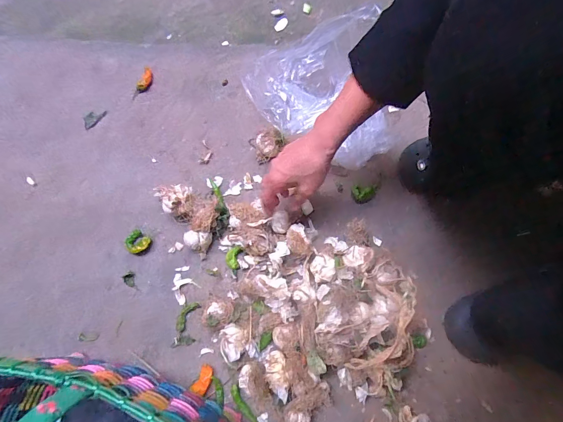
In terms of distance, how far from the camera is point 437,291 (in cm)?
51.2

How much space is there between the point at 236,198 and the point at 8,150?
1.457 ft

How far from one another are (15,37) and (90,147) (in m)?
0.34

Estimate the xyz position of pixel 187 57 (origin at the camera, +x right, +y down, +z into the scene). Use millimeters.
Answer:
(-196, -318, 679)

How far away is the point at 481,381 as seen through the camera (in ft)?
1.60

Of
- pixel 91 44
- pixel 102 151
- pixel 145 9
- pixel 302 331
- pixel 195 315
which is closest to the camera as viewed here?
pixel 302 331

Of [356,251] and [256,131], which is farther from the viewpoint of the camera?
[256,131]

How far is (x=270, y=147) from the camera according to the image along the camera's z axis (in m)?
0.57

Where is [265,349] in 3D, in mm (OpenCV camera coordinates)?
(-25, 212, 503)

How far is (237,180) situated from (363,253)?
0.25 meters

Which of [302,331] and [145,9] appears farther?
[145,9]

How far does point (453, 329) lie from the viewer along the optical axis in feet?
1.57

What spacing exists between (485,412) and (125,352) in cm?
54.7

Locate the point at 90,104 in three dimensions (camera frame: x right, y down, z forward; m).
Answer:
(-0.373, -0.208, 0.639)

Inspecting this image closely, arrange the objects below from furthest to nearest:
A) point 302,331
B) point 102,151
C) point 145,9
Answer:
point 145,9 > point 102,151 > point 302,331

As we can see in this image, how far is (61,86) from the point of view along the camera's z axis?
0.65 metres

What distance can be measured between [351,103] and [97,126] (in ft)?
1.64

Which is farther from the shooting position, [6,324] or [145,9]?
[145,9]

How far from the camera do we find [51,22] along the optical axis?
0.73m

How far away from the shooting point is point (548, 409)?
1.548 feet

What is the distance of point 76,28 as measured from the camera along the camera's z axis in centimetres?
71.6

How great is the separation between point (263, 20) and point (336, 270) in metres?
0.60

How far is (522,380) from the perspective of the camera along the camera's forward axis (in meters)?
0.48
